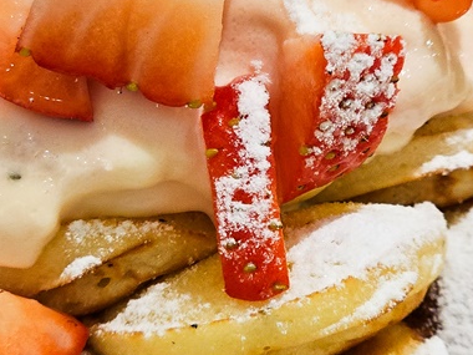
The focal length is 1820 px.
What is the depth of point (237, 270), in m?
0.259
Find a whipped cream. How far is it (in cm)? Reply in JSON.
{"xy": [159, 147], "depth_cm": 26.9}
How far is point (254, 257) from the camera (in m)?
0.259
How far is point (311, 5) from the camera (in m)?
0.278
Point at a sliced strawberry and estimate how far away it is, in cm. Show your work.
Location: (245, 188)
Edge pixels: (234, 80), (255, 300)
Apparent size = √((255 - 234)² + (300 - 80)²) = 221 px
Physical size ≈ 3.2 cm
Depth = focal length × physical size / apparent size = 1820 × 3.2 / 221 = 26.4 cm
